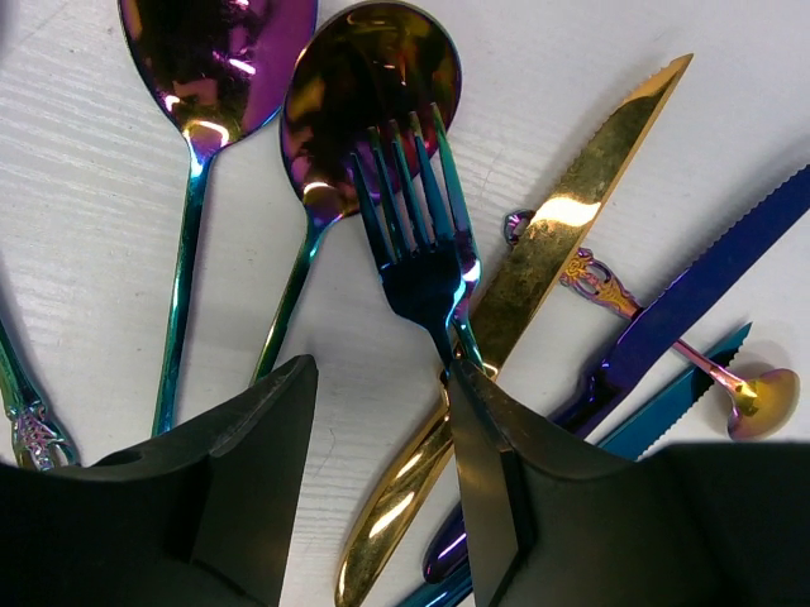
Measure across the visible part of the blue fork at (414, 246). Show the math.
Physical size ≈ 2.7 cm
Opposite edges: (375, 258), (471, 231)
Apparent size = √((471 − 375)² + (258 − 231)²) = 100 px
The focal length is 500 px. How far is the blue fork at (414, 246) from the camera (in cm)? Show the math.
Distance from the camera = focal length × physical size / apparent size = 500 × 2.7 / 100 = 13.5 cm
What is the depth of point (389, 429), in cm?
16.6
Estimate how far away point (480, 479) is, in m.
0.094
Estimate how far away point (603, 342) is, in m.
0.173
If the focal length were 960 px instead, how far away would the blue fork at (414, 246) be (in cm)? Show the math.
Distance from the camera = focal length × physical size / apparent size = 960 × 2.7 / 100 = 25.9 cm
